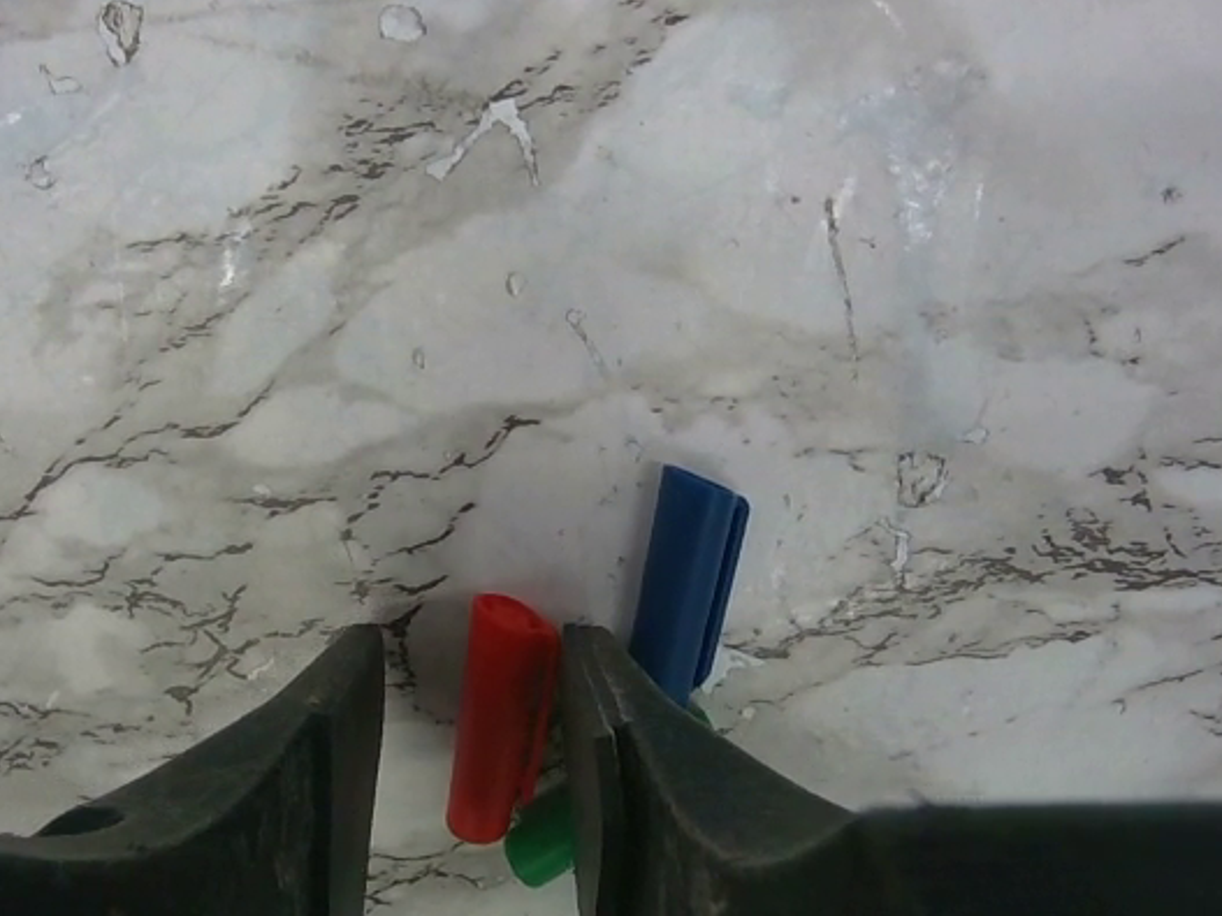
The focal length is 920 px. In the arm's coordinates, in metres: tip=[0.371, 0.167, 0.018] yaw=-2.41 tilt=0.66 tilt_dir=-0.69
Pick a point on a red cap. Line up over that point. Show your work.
Red cap: pixel (513, 643)
Going straight down, the gripper lands at: (472, 642)
Gap right in the image: about 0.007 m
Gap up in the image: about 0.002 m
Image right, in the arm's axes = (cos(yaw), sin(yaw)) = (cos(-2.41), sin(-2.41)) = (-0.744, -0.668)
Image up, in the arm's axes = (-sin(yaw), cos(yaw)) = (0.668, -0.744)
Move = gap right * image right + gap up * image up = 0.007 * (-0.744, -0.668) + 0.002 * (0.668, -0.744) = (-0.004, -0.006) m
Target = tip + move = (0.371, 0.167) + (-0.004, -0.006) = (0.367, 0.161) m
Length of the move = sqrt((-0.004)^2 + (-0.006)^2) = 0.007 m
Lined up to begin with (within 0.02 m)? 0.007 < 0.02, so yes
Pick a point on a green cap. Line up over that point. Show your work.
Green cap: pixel (539, 840)
Going straight down, the gripper lands at: (472, 642)
Gap right in the image: about 0.011 m
Gap up in the image: about -0.033 m
Image right, in the arm's axes = (cos(yaw), sin(yaw)) = (cos(-2.41), sin(-2.41)) = (-0.744, -0.668)
Image up, in the arm's axes = (-sin(yaw), cos(yaw)) = (0.668, -0.744)
Move = gap right * image right + gap up * image up = 0.011 * (-0.744, -0.668) + (-0.033) * (0.668, -0.744) = (-0.030, 0.017) m
Target = tip + move = (0.371, 0.167) + (-0.030, 0.017) = (0.341, 0.184) m
Length of the move = sqrt((-0.030)^2 + 0.017^2) = 0.034 m
Lined up to begin with (within 0.02 m)? 0.034 >= 0.02, so no
